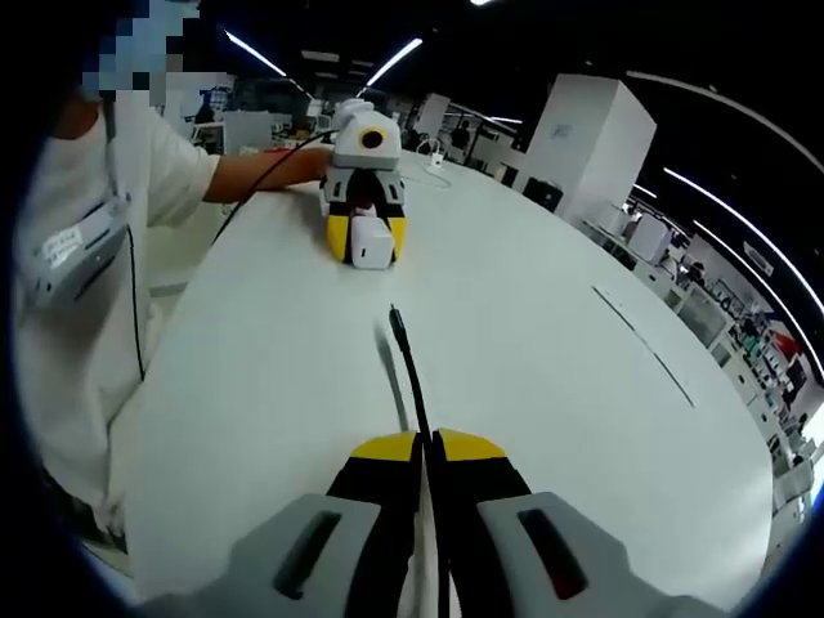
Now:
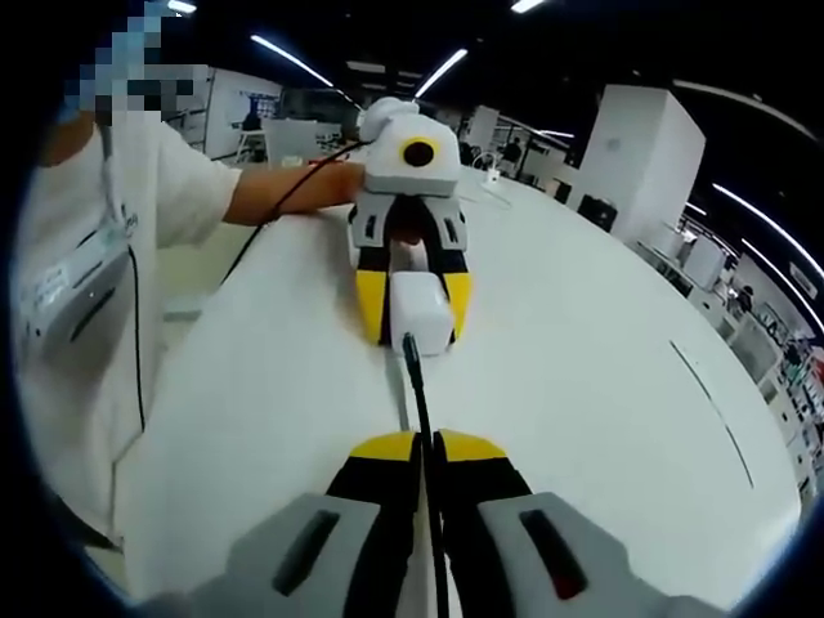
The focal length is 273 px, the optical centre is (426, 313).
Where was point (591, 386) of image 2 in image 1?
[507, 299]
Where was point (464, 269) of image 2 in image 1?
[401, 215]
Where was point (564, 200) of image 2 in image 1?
[510, 183]
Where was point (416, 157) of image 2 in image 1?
[370, 142]
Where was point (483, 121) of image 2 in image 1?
[433, 108]
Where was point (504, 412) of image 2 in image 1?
[435, 303]
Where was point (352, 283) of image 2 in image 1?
[323, 229]
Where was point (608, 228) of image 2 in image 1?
[552, 208]
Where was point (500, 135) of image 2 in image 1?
[449, 122]
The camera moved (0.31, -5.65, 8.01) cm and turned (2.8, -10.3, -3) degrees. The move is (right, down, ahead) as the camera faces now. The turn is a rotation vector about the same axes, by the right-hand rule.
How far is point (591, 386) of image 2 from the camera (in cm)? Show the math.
In image 1: (507, 299)
Lens distortion: too large to triangulate
Estimated depth ≈ 18.9 cm
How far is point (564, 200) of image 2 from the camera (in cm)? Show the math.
In image 1: (510, 183)
Lens distortion: too large to triangulate
Estimated depth ≈ 307.7 cm
